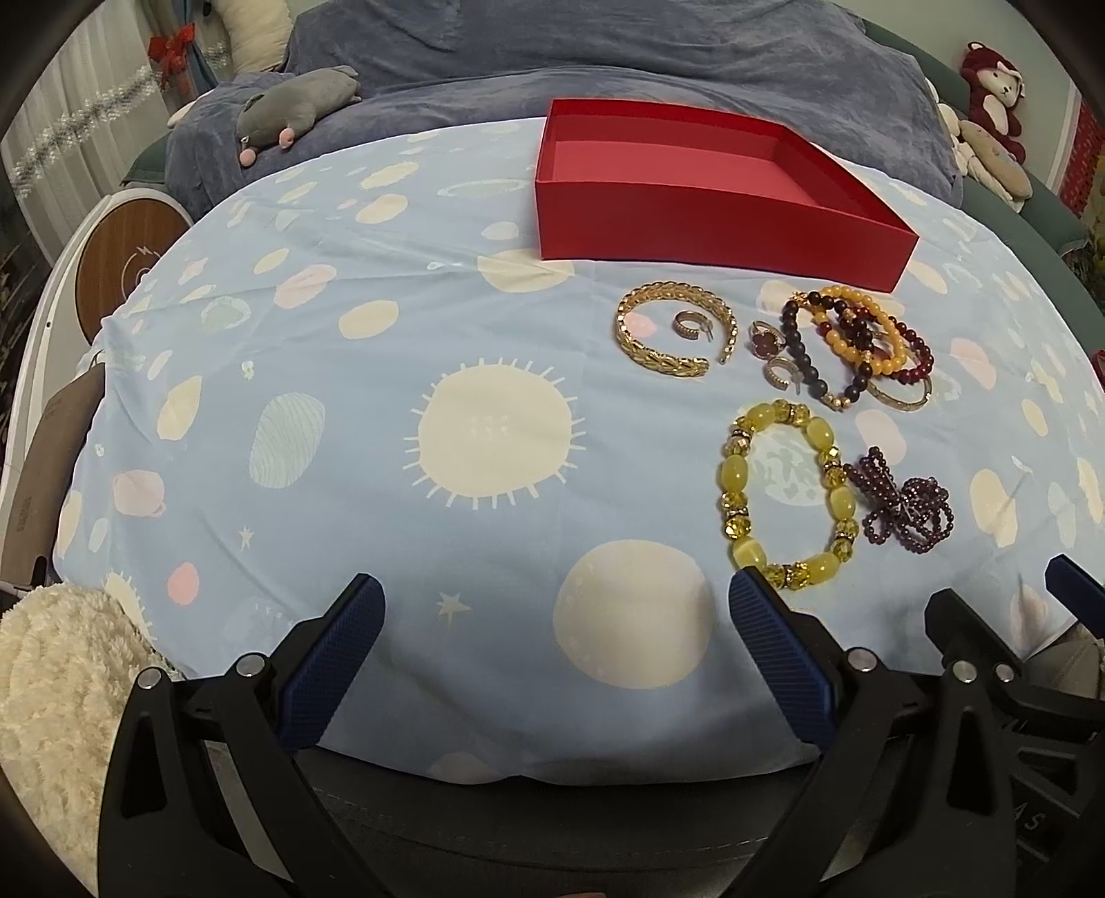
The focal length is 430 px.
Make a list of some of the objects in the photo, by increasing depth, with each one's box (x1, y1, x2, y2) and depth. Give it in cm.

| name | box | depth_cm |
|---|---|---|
| yellow bead bracelet | [719, 399, 860, 590] | 12.8 |
| gold bangle | [613, 281, 738, 377] | 17.3 |
| black bead bracelet | [780, 292, 873, 411] | 17.6 |
| gold ring | [749, 321, 785, 361] | 17.8 |
| gold ring | [672, 310, 713, 341] | 18.7 |
| red box | [535, 99, 918, 292] | 28.2 |

